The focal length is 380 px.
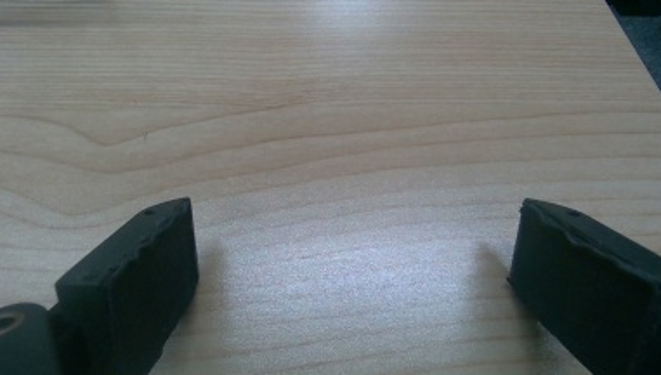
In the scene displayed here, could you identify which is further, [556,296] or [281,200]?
[281,200]

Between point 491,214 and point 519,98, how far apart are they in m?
0.055

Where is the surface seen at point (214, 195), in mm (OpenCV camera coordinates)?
(-38, 3, 123)

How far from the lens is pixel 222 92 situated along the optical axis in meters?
0.146

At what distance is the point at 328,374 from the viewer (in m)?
0.098

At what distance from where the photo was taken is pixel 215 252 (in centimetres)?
11.4

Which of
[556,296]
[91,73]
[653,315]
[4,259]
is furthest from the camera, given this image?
[91,73]

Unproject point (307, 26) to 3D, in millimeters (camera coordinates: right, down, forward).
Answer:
(-10, -70, 166)

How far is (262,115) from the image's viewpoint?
0.461 ft

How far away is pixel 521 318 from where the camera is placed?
10.7 cm

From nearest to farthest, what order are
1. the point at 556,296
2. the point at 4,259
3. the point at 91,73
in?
the point at 556,296
the point at 4,259
the point at 91,73

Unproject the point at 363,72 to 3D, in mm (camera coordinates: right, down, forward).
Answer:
(13, -46, 153)

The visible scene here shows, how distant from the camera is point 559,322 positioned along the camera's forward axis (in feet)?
0.262

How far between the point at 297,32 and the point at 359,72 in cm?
3.5

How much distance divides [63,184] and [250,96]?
7.1cm

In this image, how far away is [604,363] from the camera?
0.227 ft

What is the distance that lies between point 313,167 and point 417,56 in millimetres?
70

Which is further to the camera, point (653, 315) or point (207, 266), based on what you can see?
point (207, 266)

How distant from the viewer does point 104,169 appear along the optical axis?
0.417 ft

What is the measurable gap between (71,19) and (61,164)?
7.9 centimetres

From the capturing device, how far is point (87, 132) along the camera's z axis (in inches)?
5.29

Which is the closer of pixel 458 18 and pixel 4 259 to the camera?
pixel 4 259
